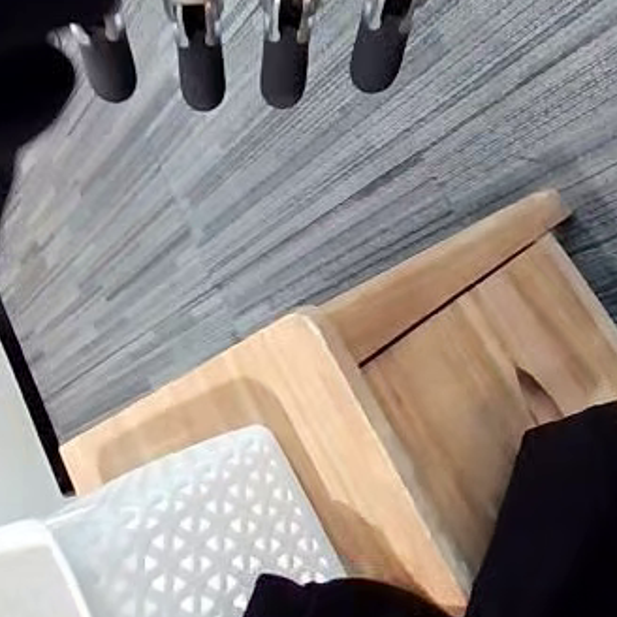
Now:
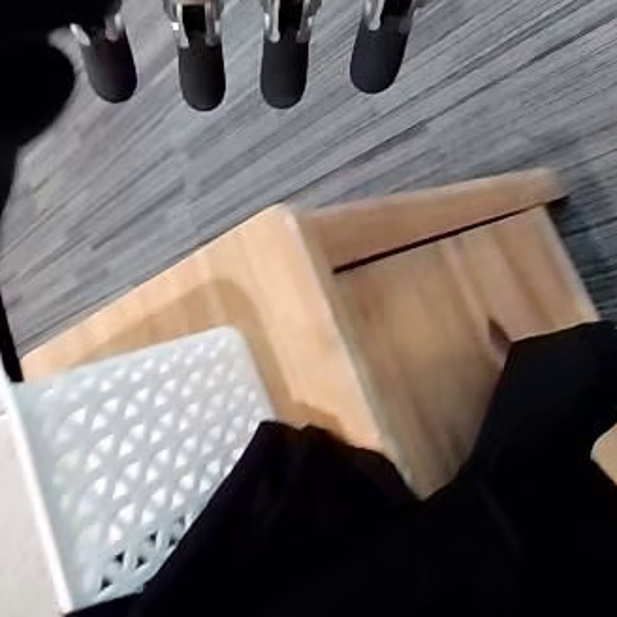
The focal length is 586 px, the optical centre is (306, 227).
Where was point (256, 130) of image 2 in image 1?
[256, 172]
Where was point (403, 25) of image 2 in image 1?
on the gripper
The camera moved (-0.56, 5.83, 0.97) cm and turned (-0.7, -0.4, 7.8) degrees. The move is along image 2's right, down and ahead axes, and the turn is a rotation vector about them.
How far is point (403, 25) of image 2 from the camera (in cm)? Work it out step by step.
In image 1: it moves with the camera, so can't triangulate
Depth by eye ≈ 16.7 cm
